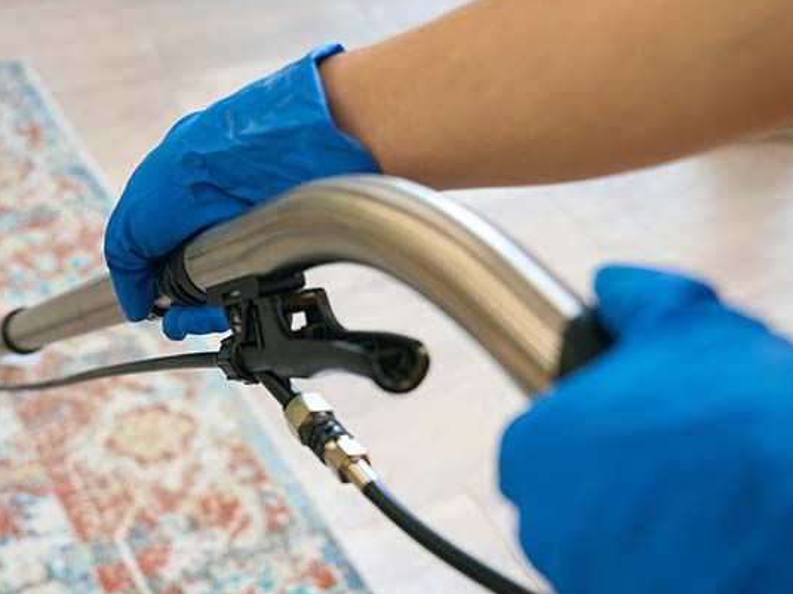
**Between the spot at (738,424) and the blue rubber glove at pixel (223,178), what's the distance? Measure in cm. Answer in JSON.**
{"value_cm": 37.6}

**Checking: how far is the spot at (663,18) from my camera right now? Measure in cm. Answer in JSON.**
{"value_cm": 57.7}

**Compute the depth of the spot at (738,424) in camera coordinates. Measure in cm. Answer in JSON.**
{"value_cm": 35.9}

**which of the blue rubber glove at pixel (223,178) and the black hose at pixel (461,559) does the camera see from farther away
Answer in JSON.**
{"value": "blue rubber glove"}

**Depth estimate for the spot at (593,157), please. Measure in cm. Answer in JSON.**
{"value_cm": 61.8}

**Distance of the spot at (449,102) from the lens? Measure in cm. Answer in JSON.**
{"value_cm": 62.1}

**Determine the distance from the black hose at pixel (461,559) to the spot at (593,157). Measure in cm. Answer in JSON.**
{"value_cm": 19.5}

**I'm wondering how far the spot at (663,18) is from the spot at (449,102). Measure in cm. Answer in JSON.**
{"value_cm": 9.8}

